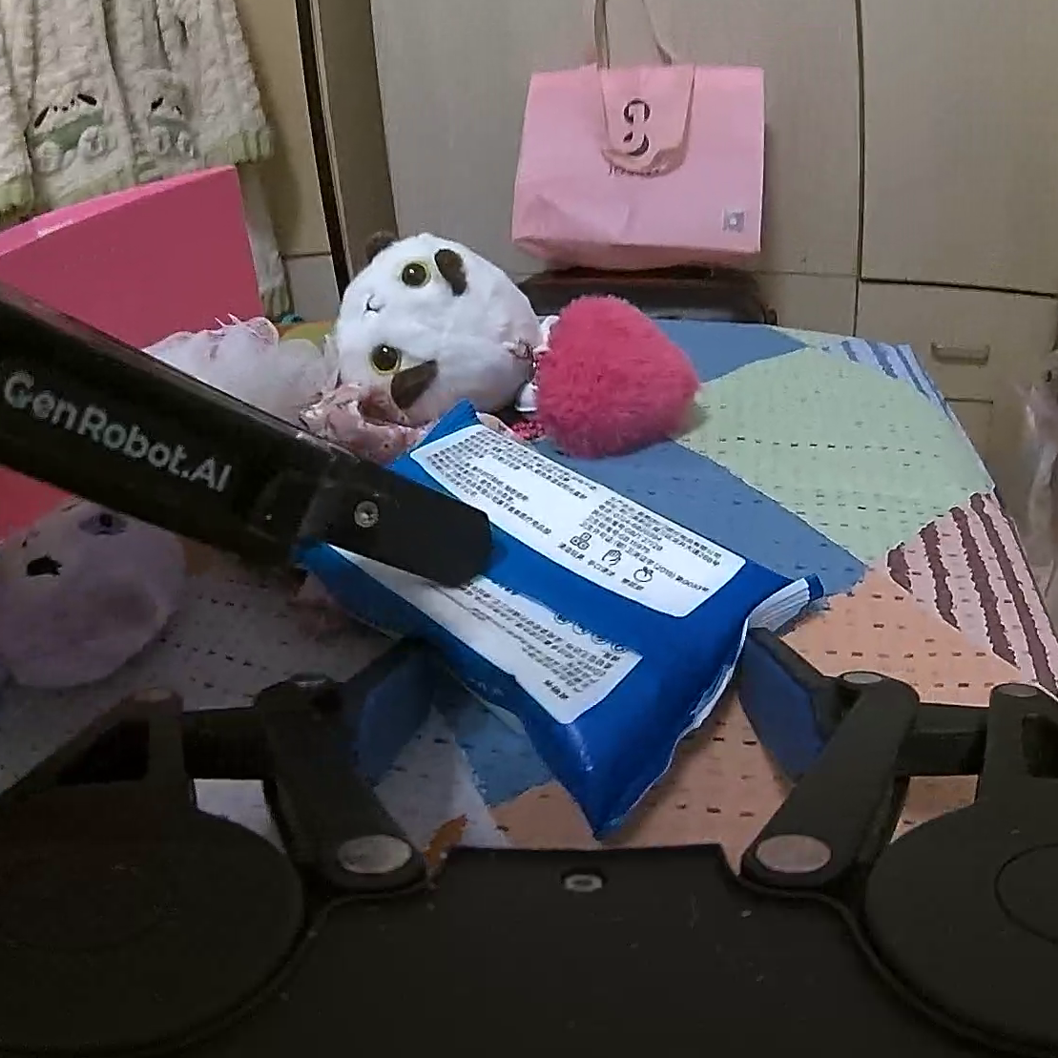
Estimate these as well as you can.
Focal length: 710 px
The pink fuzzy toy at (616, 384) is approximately 6 centimeters in width.
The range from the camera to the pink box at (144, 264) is 28 centimeters.
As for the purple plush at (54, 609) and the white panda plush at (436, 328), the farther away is the white panda plush.
